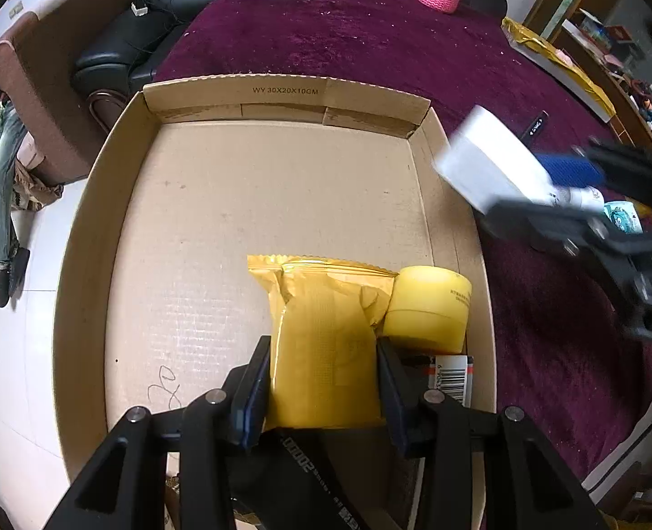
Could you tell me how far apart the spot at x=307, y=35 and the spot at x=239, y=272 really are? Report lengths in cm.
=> Just about 28.0 cm.
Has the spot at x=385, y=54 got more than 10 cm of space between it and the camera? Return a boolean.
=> true
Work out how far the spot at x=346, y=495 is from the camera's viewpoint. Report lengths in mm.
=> Estimated at 107 mm.
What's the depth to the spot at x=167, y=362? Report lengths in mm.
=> Looks like 118 mm.
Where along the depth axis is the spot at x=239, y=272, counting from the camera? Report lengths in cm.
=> Its depth is about 13.8 cm.
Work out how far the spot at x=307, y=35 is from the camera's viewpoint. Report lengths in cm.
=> Depth: 23.3 cm.
